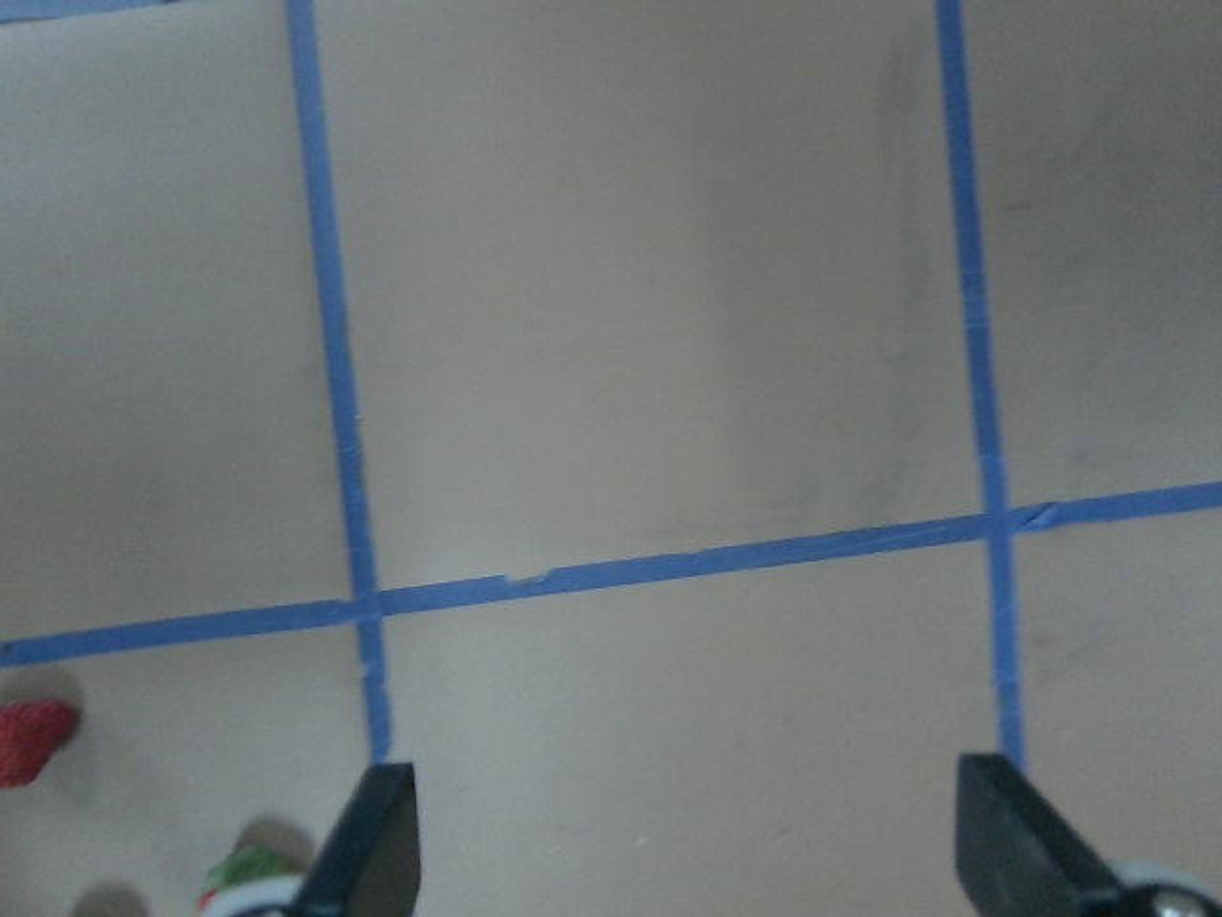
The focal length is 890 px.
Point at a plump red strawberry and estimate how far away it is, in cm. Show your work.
Location: (35, 726)
Edges: (40, 702), (40, 772)
Apparent size = 772 - 702 = 70 px
Real size ~ 2.5 cm
Depth = focal length * real size / apparent size = 890 * 2.5 / 70 = 31.8 cm
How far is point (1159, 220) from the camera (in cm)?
34.1
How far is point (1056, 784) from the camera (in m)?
0.35
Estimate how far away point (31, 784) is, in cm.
33.8
